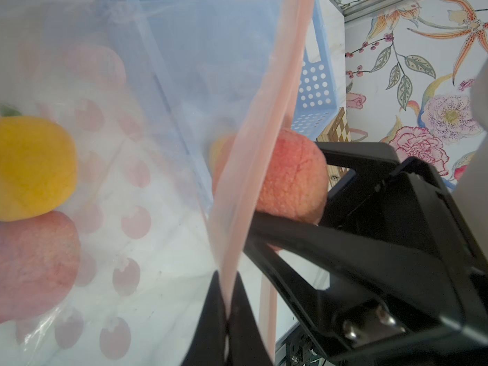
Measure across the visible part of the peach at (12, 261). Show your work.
Real size ~ 7.0 cm
Edge pixels: (5, 222), (23, 319)
Apparent size = sqrt((23 - 5)**2 + (319 - 222)**2) = 99 px
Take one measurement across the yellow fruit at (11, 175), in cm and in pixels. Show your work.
Real size ~ 6.1 cm
Edge pixels: (6, 117), (16, 219)
Apparent size = sqrt((16 - 6)**2 + (219 - 117)**2) = 102 px
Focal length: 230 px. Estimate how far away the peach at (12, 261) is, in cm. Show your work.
Distance = focal length * real size / apparent size = 230 * 7.0 / 99 = 16.3 cm
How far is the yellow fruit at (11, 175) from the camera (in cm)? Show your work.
Distance = focal length * real size / apparent size = 230 * 6.1 / 102 = 13.8 cm
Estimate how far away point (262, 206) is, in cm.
9.6
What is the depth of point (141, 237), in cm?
24.2
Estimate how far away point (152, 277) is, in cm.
25.2
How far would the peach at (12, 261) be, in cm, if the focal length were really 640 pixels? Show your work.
Distance = focal length * real size / apparent size = 640 * 7.0 / 99 = 45.3 cm
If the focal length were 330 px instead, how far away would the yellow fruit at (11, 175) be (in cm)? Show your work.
Distance = focal length * real size / apparent size = 330 * 6.1 / 102 = 19.7 cm
